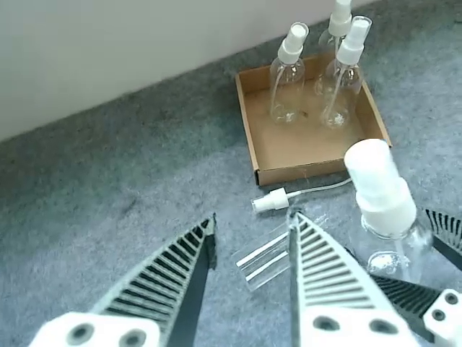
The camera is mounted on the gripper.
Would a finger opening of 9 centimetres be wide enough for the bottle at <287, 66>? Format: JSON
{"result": true}
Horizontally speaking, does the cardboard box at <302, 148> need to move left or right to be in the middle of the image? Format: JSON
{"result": "left"}
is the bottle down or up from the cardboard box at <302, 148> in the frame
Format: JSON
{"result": "up"}
